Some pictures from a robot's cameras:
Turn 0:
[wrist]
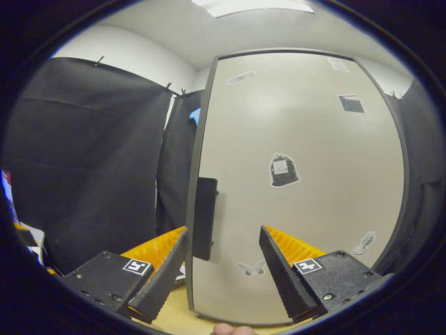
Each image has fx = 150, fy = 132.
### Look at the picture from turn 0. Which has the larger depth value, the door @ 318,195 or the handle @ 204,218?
the handle

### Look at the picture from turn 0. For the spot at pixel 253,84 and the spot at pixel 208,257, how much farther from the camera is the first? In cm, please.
5.5 centimetres

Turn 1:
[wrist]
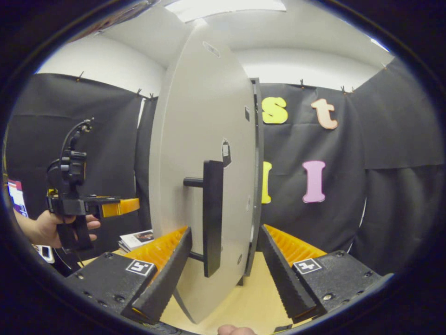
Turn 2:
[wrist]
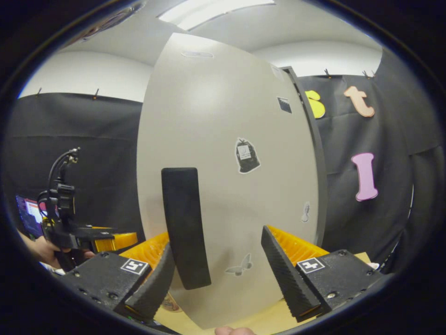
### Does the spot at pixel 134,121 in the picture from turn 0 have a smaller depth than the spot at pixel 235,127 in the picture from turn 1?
no

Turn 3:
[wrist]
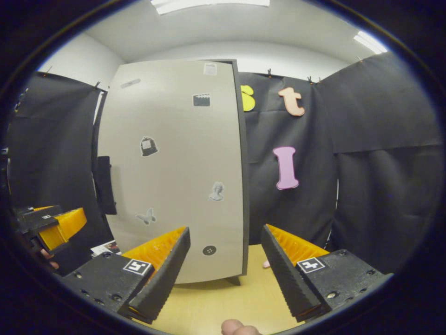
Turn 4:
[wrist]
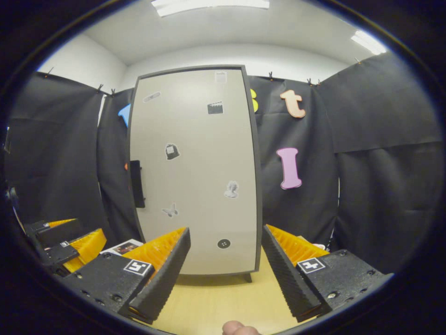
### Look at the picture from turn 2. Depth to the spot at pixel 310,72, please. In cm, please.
72.4 centimetres

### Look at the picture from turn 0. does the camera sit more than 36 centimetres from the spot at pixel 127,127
yes

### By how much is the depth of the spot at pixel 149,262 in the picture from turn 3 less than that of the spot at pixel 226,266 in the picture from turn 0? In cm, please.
13.2 centimetres

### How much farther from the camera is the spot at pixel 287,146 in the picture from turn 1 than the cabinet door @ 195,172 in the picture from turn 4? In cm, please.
43.9 centimetres

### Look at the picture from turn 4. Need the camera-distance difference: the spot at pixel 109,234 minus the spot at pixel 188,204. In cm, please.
29.8 centimetres

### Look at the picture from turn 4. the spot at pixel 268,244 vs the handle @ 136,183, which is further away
the handle @ 136,183

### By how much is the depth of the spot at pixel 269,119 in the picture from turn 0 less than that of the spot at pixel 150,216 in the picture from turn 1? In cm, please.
72.0 centimetres

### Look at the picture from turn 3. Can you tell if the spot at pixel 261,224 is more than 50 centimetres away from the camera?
yes

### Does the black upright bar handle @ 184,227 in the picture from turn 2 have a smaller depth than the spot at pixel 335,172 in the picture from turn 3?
yes

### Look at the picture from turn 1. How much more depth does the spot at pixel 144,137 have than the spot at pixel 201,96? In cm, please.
81.3 centimetres

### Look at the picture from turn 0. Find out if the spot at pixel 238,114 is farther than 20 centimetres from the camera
yes

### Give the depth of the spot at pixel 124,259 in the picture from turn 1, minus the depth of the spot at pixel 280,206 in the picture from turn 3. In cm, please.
-74.1 centimetres

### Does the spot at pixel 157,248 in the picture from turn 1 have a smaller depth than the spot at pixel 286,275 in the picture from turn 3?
no

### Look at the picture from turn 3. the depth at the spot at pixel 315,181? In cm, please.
80.7 centimetres

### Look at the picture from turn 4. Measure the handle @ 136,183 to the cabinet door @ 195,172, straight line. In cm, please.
17.7 centimetres

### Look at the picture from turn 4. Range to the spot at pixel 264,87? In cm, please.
93.2 centimetres

